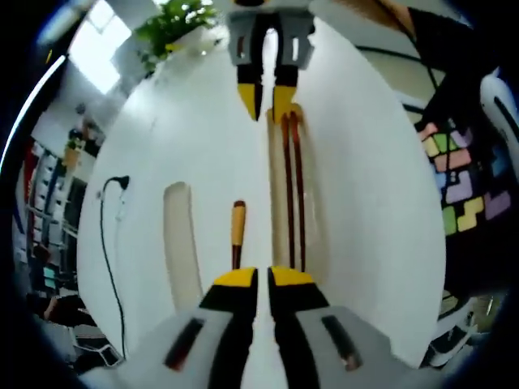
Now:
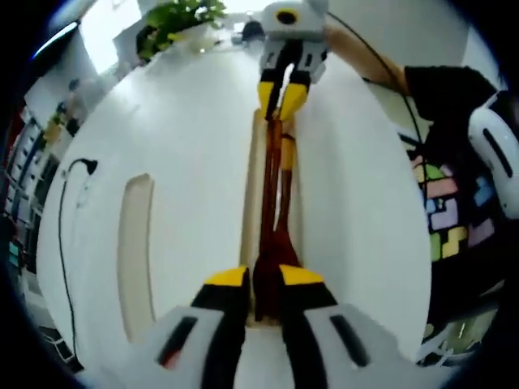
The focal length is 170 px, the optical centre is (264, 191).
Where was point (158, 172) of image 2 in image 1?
[190, 178]
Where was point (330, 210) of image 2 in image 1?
[344, 192]
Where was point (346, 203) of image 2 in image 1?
[358, 184]
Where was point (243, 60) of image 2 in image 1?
hidden
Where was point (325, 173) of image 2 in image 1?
[337, 159]
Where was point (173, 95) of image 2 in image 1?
[186, 102]
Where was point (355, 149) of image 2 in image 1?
[364, 131]
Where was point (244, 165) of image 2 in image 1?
[266, 162]
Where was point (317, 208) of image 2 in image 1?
[333, 192]
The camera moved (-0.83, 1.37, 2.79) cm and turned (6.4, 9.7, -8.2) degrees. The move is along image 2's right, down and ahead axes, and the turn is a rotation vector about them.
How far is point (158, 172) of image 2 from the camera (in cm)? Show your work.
Same point in image 1: (190, 178)
Lens distortion: too large to triangulate
Depth by eye ≈ 19.7 cm
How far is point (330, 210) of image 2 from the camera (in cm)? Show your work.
Same point in image 1: (344, 192)
Lens distortion: too large to triangulate
Depth by eye ≈ 15.8 cm
